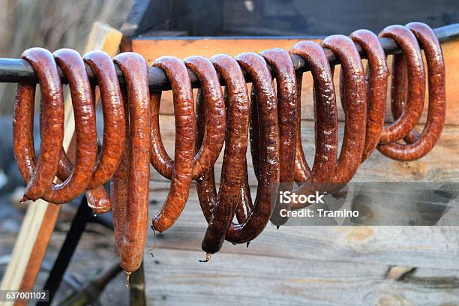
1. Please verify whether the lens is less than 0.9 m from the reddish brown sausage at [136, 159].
nope
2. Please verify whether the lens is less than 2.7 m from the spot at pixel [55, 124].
yep
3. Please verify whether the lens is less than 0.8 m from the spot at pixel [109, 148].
nope
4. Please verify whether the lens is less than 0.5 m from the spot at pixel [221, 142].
nope
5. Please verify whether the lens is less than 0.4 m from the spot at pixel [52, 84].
nope
